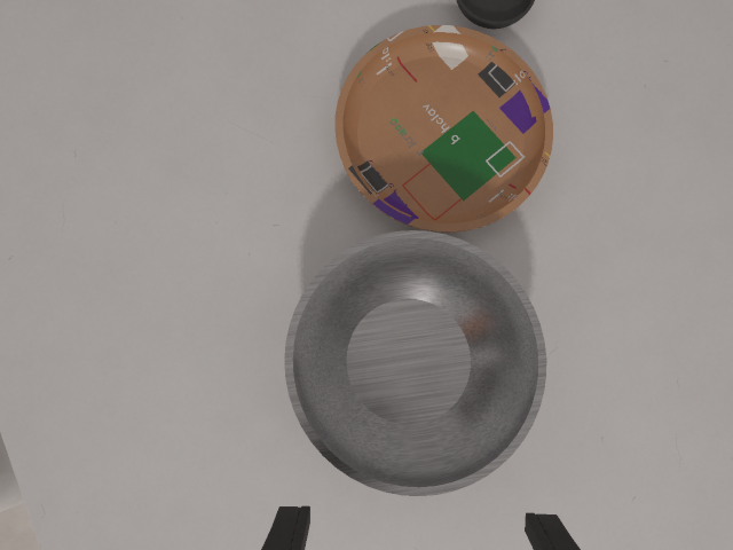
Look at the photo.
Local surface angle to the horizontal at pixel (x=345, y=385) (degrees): 37°
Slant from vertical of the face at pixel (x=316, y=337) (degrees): 39°
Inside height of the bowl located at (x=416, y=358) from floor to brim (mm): 38 mm
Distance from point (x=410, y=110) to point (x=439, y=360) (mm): 154 mm
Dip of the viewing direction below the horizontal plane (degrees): 80°
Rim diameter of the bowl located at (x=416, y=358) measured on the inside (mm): 126 mm
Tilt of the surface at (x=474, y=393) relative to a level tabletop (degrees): 39°
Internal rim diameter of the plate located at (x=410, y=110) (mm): 121 mm
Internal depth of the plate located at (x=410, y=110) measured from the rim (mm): 13 mm
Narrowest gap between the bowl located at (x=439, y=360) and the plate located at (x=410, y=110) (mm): 16 mm
